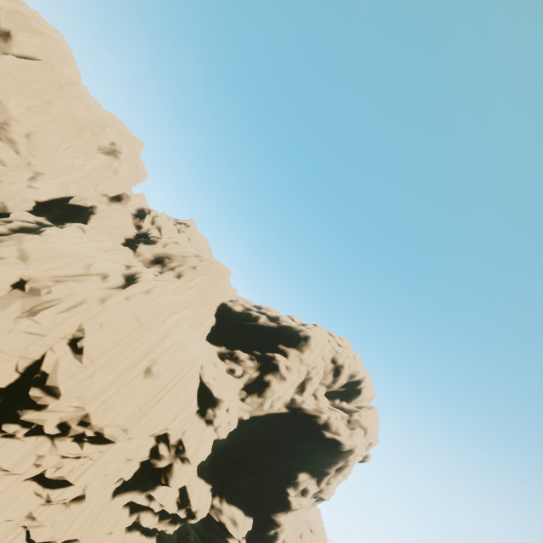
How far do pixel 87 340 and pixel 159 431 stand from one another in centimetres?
1195

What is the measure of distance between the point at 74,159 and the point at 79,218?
7520 mm

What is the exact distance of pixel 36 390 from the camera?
17.7 meters

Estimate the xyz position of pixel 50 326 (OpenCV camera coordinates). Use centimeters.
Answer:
(-1523, 377, 1870)

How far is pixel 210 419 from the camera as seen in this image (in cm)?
3055

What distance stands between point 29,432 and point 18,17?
33.6 metres

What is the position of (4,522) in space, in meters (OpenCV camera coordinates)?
(-18.03, 16.94, 18.34)

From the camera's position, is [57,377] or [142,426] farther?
[142,426]

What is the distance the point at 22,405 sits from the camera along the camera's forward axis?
1752 cm

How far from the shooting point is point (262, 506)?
133 feet

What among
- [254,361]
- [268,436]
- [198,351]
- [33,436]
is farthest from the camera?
[268,436]

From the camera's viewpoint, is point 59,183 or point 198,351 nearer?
point 198,351

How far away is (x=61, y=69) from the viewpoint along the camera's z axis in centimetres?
2705

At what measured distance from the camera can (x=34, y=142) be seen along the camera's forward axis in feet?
94.5

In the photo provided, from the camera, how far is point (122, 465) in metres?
23.9

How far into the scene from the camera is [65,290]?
21.0 m

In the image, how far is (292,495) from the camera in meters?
40.2

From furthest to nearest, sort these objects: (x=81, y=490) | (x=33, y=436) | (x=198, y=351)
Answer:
(x=198, y=351), (x=81, y=490), (x=33, y=436)

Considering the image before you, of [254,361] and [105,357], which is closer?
[105,357]

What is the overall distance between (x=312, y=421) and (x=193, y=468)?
657 inches

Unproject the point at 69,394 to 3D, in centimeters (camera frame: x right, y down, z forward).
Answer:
(-1359, 827, 1831)

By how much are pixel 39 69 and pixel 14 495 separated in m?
34.2

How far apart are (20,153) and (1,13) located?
11744 mm
